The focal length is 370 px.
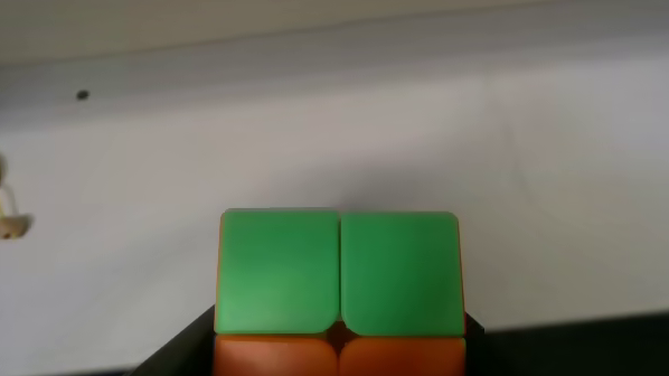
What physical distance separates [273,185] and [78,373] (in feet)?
0.464

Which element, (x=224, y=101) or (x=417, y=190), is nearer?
(x=417, y=190)

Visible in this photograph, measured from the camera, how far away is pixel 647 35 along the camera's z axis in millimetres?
291

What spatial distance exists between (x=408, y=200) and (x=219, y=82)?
17.7 centimetres

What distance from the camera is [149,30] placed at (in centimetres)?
29.6

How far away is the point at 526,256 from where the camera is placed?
20.1 cm

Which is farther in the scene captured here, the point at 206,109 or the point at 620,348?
the point at 206,109

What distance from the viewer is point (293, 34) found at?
0.309 m

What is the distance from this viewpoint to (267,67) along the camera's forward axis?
11.64 inches

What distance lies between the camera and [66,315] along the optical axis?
0.655ft

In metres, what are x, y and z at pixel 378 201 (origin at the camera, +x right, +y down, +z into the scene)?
(0.027, 0.009, 0.225)

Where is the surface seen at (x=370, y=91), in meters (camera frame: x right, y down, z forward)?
(0.027, -0.072, 0.275)

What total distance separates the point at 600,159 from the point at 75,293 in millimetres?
327

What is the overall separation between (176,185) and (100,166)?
0.201ft

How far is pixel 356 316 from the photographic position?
0.073m

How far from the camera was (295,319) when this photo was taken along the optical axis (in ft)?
0.239

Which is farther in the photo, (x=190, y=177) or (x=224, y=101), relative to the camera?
(x=224, y=101)

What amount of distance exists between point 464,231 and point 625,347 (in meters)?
0.093

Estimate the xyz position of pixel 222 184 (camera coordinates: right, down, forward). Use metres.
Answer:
(-0.073, -0.002, 0.240)

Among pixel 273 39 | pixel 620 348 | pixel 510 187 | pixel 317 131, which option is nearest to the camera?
pixel 620 348

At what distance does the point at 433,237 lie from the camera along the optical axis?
7.7cm

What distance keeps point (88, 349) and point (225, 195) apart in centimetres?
10.8

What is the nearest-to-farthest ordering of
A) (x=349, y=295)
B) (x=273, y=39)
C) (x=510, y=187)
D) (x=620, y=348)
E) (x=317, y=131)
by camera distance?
(x=349, y=295) < (x=620, y=348) < (x=510, y=187) < (x=317, y=131) < (x=273, y=39)
